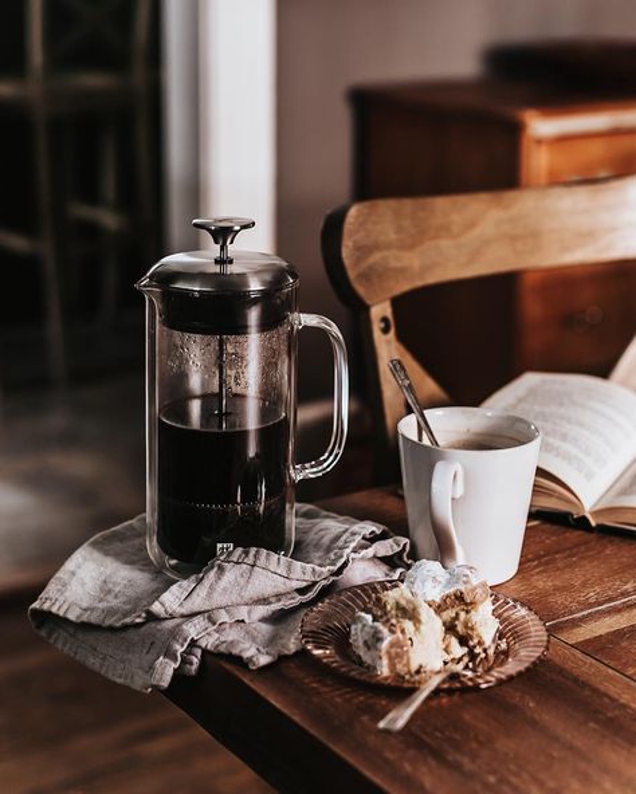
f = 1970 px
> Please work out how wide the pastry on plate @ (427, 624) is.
About 8.7 centimetres
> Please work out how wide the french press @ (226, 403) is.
About 13.0 centimetres
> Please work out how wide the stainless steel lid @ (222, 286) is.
About 10.2 centimetres
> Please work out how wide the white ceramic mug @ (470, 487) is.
About 8.4 centimetres
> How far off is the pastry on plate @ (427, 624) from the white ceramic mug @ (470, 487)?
About 15.0 centimetres
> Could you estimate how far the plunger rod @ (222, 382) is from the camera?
About 129.8 centimetres
